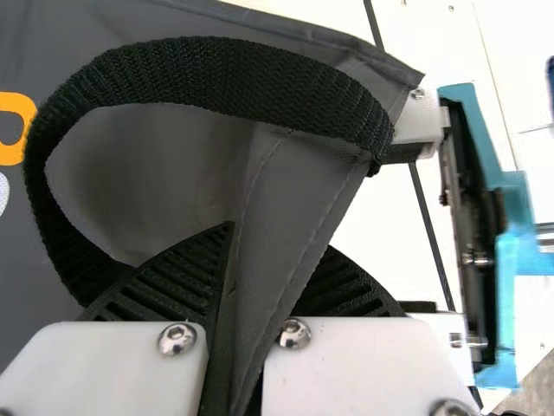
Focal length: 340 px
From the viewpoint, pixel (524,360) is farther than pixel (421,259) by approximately 9 centimeters.
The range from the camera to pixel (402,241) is 49 centimeters.
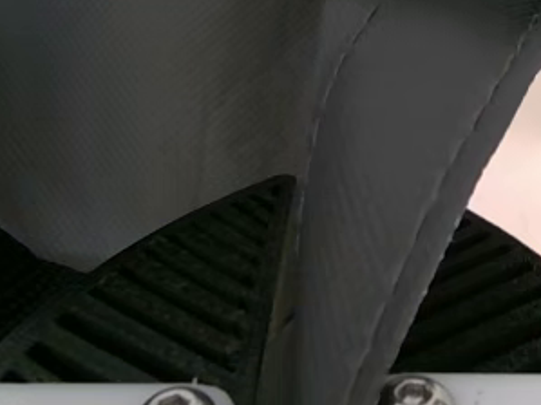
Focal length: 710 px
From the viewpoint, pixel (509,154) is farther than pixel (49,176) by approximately 14 centimeters.
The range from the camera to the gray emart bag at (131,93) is 28 centimeters.
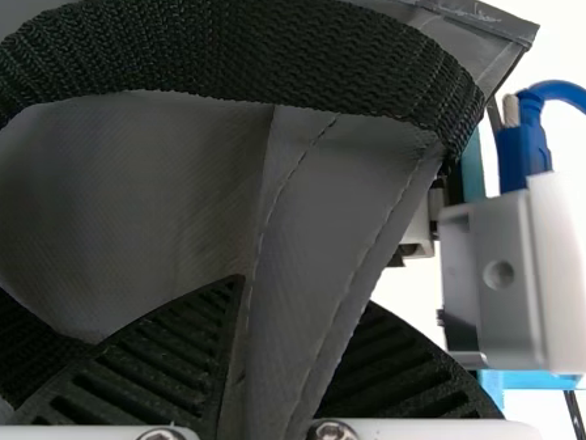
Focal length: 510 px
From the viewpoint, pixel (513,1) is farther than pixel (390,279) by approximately 13 centimeters.
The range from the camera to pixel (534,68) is 56 centimeters.
